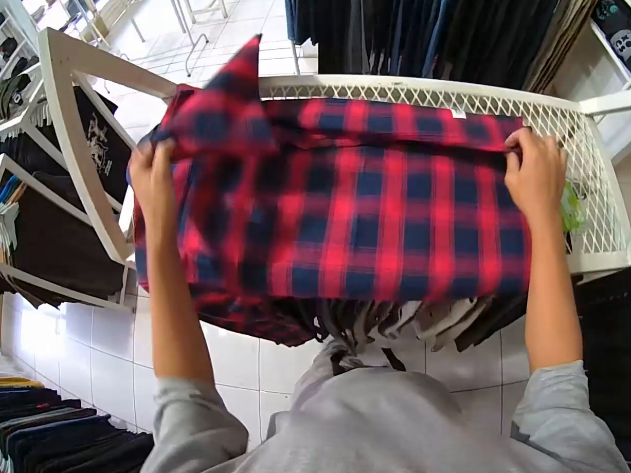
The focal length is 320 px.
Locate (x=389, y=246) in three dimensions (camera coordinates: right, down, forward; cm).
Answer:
(10.5, 1.5, 44.3)

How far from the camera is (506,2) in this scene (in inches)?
36.82

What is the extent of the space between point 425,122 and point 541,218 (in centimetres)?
22.7

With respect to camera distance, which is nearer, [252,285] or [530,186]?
[530,186]

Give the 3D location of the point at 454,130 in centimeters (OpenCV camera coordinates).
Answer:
(20.8, -16.1, 43.0)

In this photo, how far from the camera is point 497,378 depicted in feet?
3.974

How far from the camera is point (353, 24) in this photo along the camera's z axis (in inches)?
48.22

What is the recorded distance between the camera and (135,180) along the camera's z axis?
13.73 inches

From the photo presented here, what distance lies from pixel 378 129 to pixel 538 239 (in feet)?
0.941

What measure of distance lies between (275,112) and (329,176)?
15.5cm

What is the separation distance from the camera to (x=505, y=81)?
1296 mm

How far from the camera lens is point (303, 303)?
64.3cm

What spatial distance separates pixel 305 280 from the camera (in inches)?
17.88

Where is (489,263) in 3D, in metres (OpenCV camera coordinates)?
(0.252, 0.045, 0.415)

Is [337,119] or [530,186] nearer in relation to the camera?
[530,186]

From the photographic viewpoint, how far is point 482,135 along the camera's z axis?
1.375 feet

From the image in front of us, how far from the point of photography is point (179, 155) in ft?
1.225

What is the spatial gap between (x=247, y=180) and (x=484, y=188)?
37.7cm

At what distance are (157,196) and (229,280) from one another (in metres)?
0.177

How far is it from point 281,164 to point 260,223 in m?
0.102
